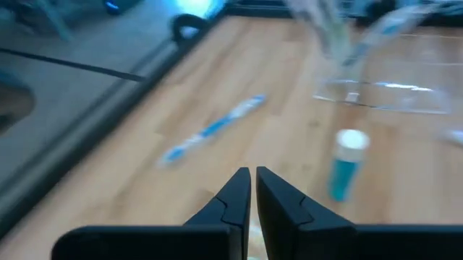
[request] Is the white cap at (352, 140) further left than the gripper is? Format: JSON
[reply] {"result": false}
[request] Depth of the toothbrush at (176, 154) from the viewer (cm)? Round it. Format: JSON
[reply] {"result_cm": 33}
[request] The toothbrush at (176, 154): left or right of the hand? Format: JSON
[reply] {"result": "left"}
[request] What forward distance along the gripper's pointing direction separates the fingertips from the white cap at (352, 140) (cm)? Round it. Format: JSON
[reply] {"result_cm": 9}
